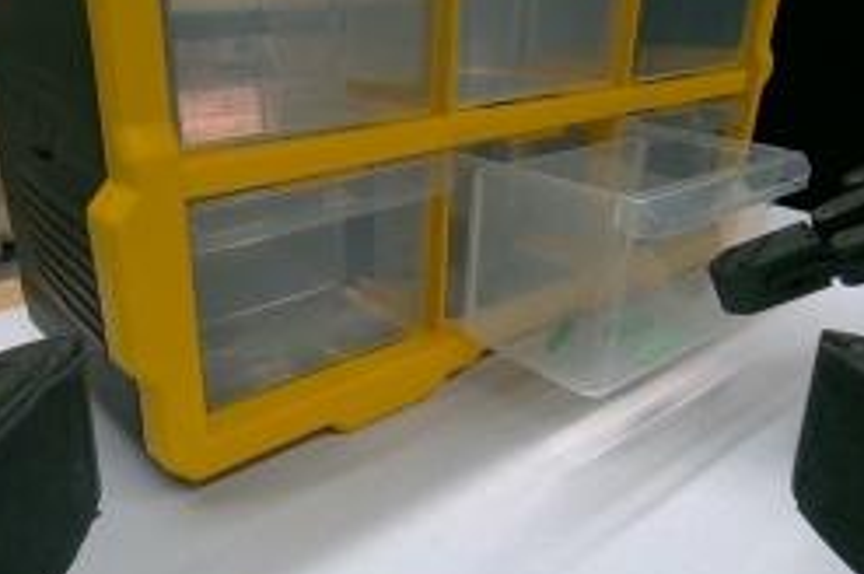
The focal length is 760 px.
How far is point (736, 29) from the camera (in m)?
0.424
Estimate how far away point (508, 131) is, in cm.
32.2
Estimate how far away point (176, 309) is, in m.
0.238
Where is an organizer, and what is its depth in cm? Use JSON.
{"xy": [302, 75], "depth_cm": 25.6}
